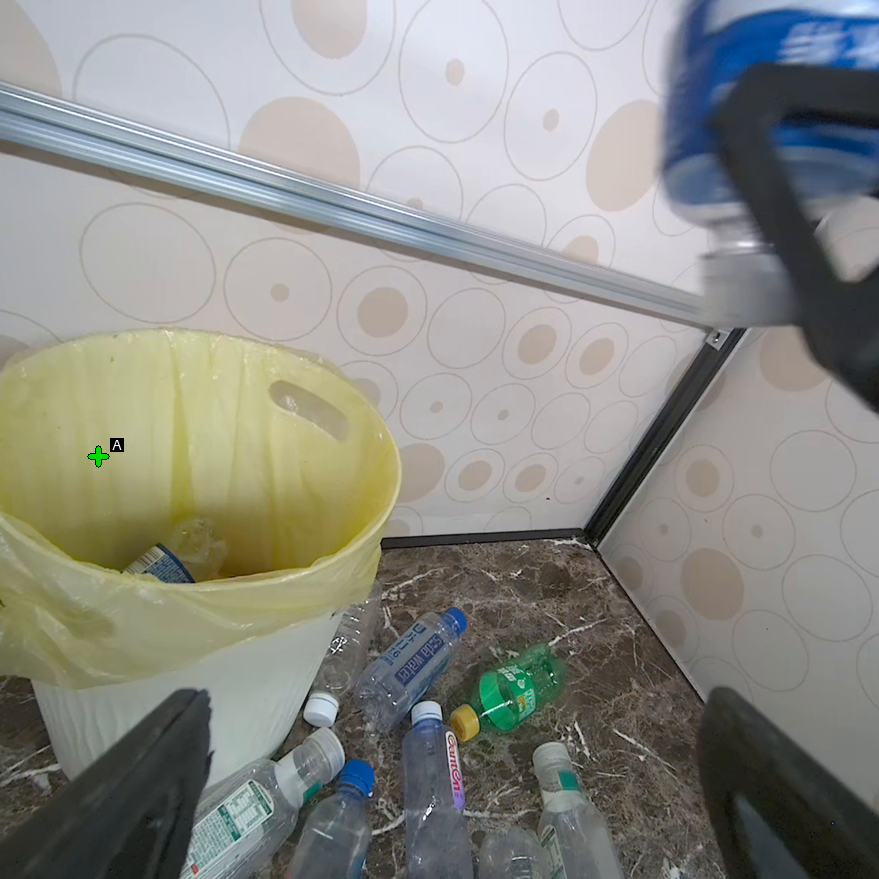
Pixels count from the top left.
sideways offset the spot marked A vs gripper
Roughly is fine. The left/right gap between the gripper fingers and the spot marked A measures 292 millimeters left.
